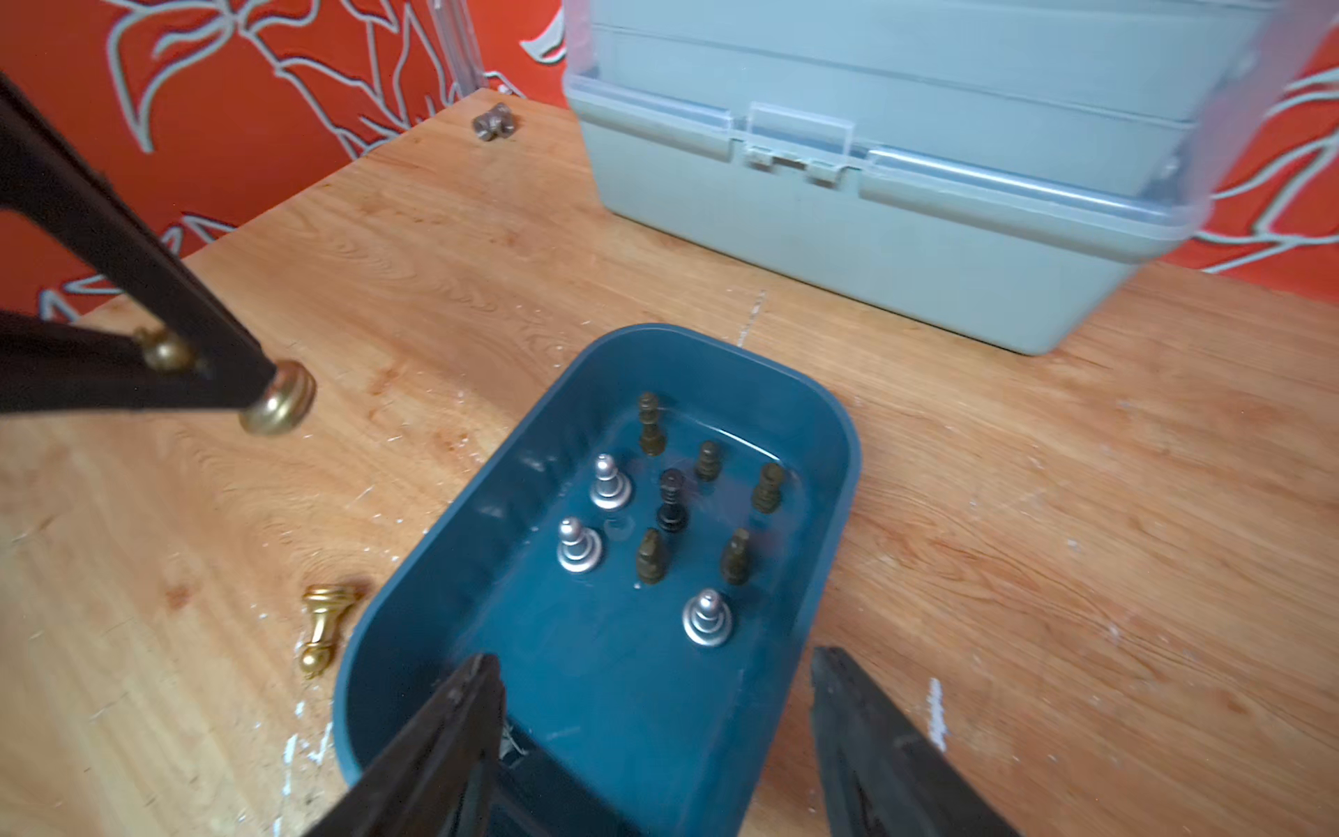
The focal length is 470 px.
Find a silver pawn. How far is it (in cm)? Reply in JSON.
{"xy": [579, 542], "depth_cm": 25.7}
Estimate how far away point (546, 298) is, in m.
0.42
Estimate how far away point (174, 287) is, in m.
0.12
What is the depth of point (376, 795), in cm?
6.2
